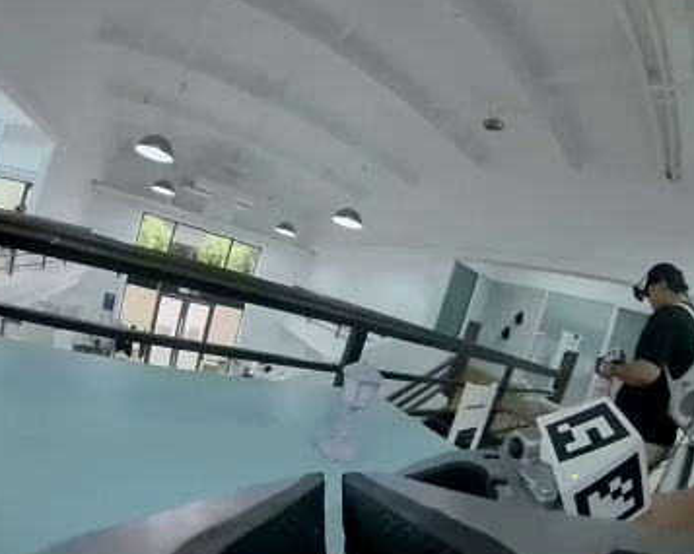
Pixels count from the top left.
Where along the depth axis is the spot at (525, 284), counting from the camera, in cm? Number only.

516.5

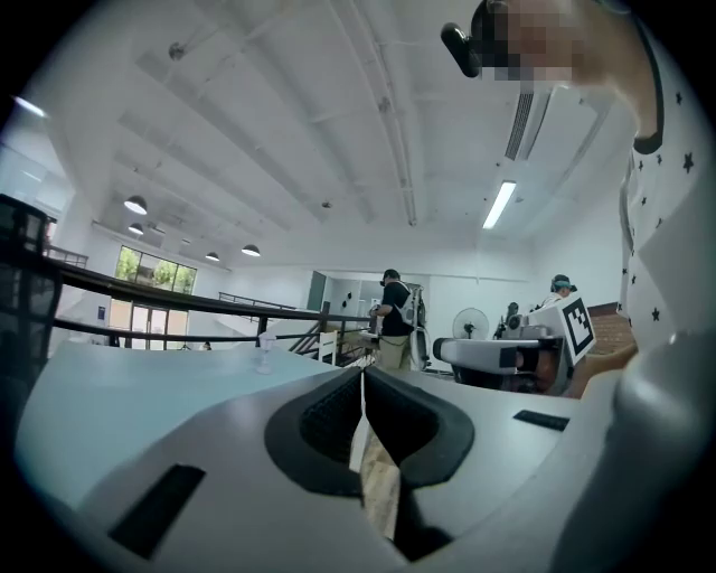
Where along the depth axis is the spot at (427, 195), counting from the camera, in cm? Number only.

305.2

